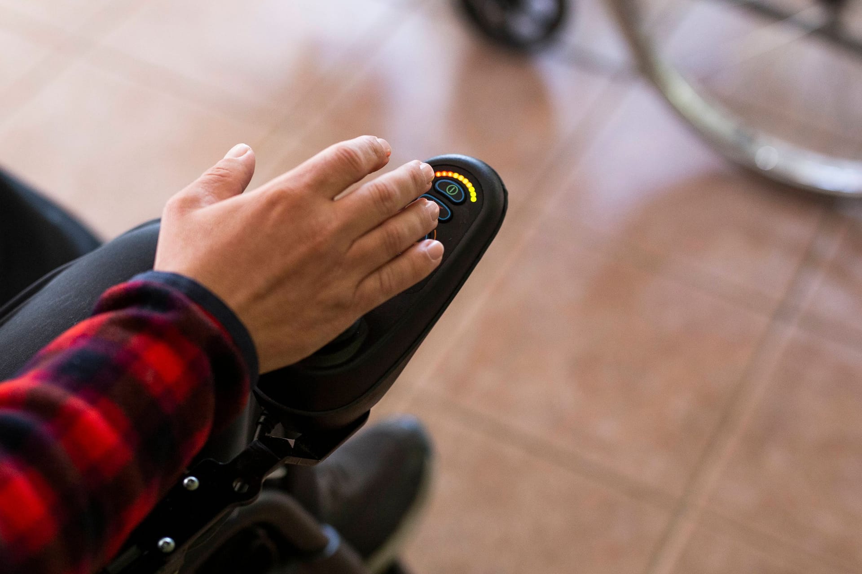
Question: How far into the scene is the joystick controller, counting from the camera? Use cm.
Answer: 70.5

